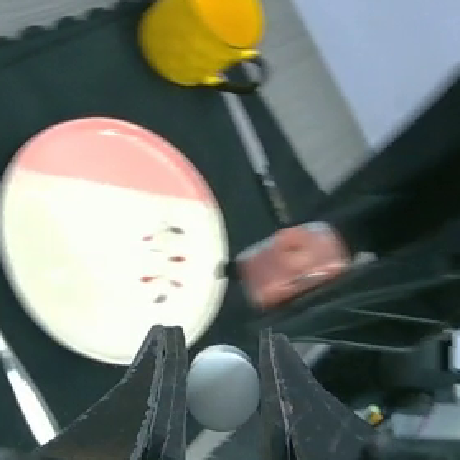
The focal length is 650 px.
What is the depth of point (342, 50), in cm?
81.6
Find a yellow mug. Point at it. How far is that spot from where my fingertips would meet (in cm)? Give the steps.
Where the fingertips would meet: at (222, 336), depth ≈ 14.9 cm
Yellow mug: at (200, 30), depth ≈ 56.1 cm
Ahead = object depth − fingertip depth = 56.1 − 14.9 = 41.2 cm
Right of the fingertips ≈ -2.9 cm
Down from the fingertips ≈ -21.5 cm
Distance = √(ahead² + right² + down²) = √(41.2² + (-2.9)² + (-21.5)²) = 46.6 cm
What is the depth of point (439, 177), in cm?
24.6
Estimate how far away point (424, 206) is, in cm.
25.5
